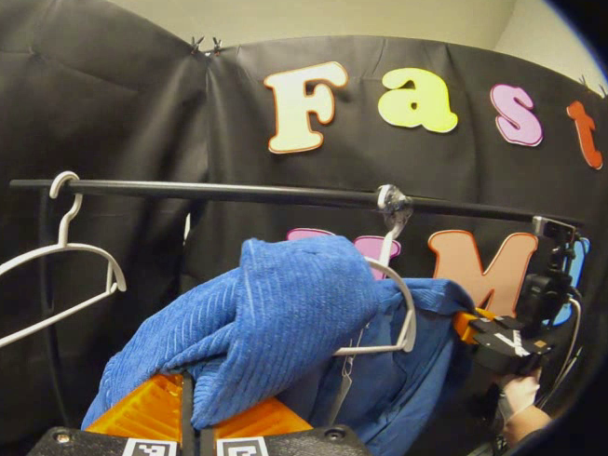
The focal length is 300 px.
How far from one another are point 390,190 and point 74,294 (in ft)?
2.164

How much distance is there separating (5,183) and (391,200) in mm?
600

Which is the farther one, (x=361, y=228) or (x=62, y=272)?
(x=361, y=228)

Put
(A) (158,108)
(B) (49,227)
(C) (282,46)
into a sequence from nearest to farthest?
1. (B) (49,227)
2. (A) (158,108)
3. (C) (282,46)

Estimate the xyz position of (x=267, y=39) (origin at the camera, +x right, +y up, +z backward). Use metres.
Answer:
(-0.074, 0.919, -1.055)

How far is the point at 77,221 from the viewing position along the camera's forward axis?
502 mm

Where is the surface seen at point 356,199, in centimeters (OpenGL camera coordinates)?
(5.3, 3.1, -29.2)

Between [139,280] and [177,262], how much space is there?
0.614 ft

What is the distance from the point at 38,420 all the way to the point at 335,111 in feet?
4.157

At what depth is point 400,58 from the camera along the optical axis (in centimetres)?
78.2

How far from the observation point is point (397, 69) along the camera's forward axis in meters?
0.782

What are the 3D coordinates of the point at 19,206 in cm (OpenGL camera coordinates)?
(-49.8, 4.5, -34.8)

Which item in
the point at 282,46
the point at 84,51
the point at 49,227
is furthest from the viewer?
the point at 282,46

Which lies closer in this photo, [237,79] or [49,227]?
[49,227]

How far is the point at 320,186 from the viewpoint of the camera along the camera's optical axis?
81.8 cm

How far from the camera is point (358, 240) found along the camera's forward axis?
0.789 meters

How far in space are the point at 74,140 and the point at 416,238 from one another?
860 millimetres

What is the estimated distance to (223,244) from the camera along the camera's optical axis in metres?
0.936

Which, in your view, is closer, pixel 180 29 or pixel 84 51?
pixel 84 51

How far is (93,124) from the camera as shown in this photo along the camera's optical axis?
0.515 metres

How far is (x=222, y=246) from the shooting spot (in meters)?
0.938

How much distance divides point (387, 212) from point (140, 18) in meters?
0.982

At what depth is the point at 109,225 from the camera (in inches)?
23.43
